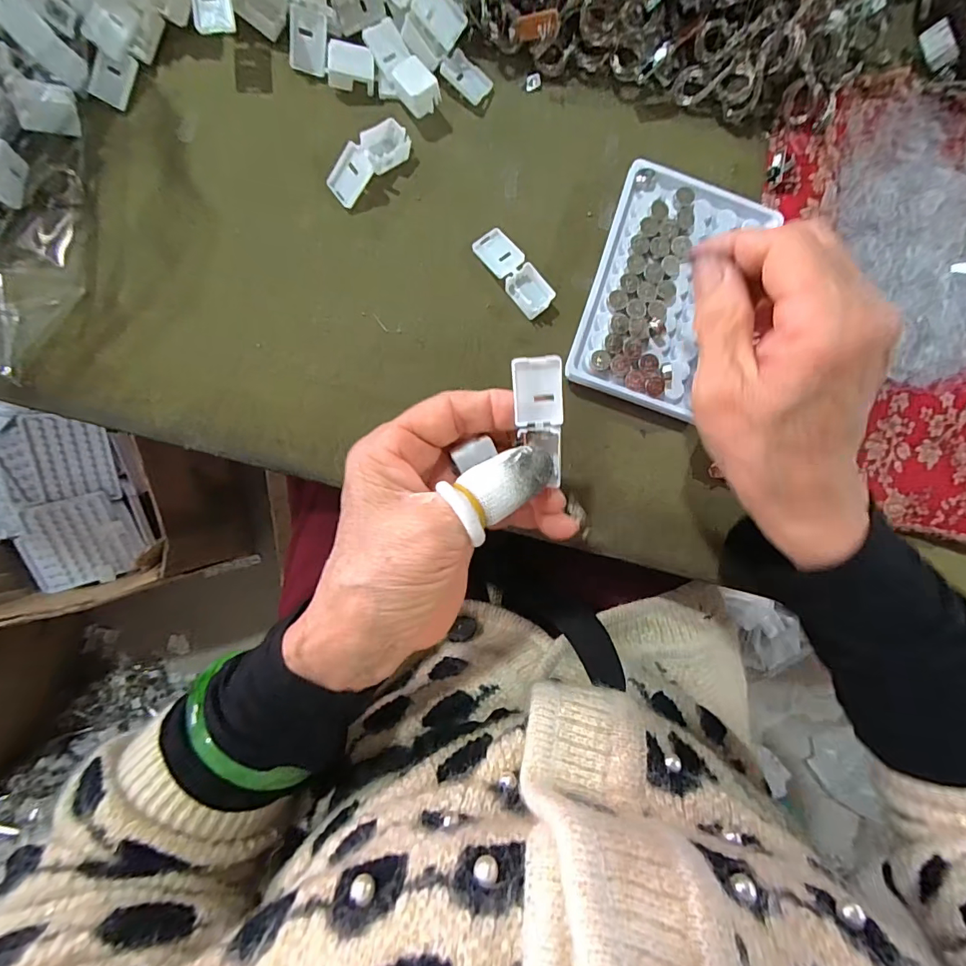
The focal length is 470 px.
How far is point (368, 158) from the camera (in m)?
0.257
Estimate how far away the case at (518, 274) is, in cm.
27.2
